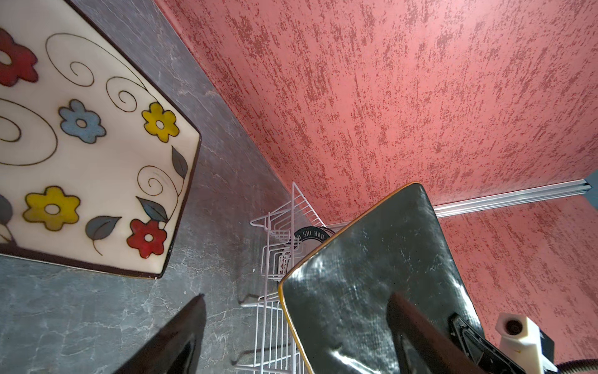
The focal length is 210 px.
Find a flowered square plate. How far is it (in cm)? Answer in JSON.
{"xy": [100, 144], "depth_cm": 21.4}
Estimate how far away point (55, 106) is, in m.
0.186
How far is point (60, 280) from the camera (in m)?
0.175
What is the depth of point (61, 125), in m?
0.188
